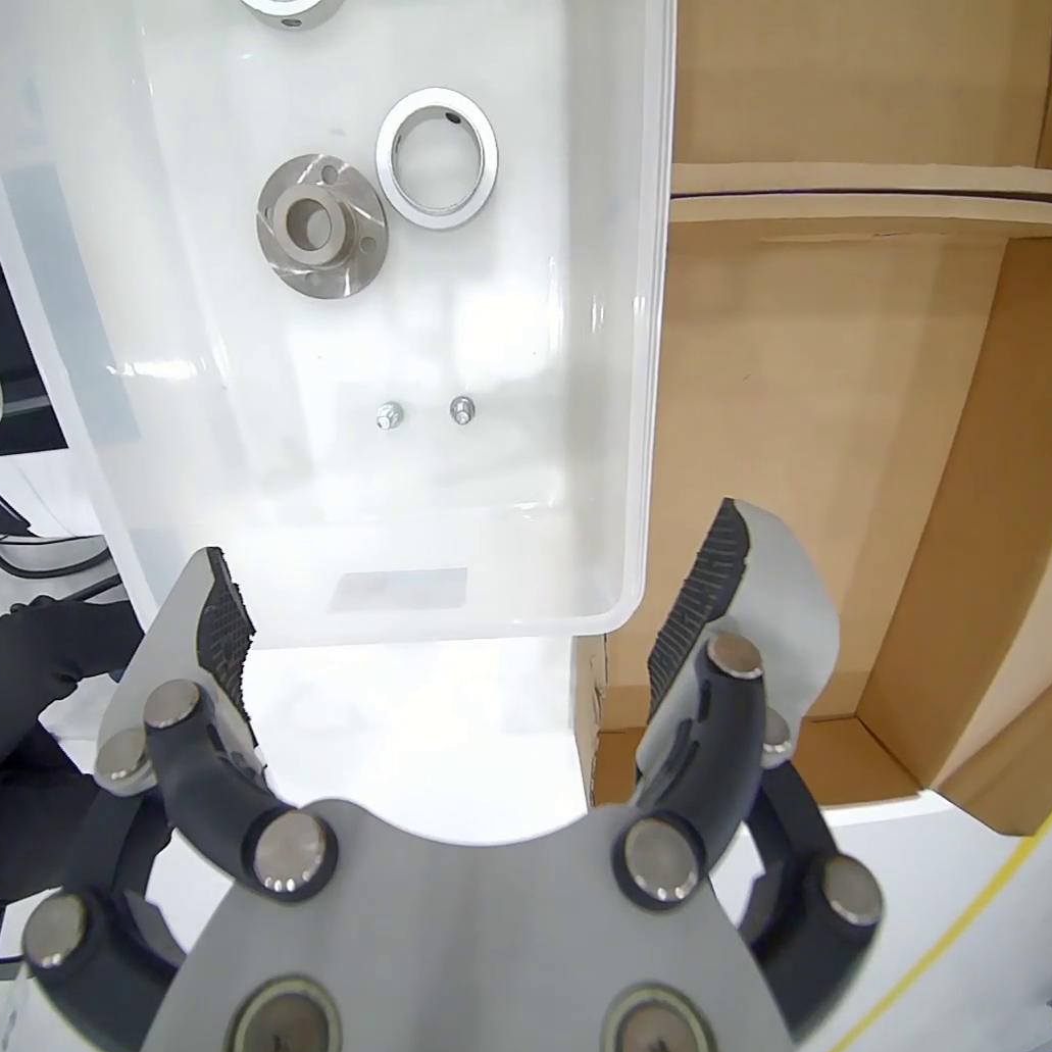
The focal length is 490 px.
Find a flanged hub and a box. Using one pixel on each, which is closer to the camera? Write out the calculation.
Flanged hub: pixel (276, 231), depth ≈ 19.6 cm
Box: pixel (822, 431), depth ≈ 25.0 cm
Depths: 19.6 < 25.0
Answer: flanged hub
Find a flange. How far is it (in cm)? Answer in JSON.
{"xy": [319, 226], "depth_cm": 20.1}
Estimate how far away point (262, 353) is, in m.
0.241
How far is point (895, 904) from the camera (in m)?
1.797
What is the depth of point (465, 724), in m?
0.353
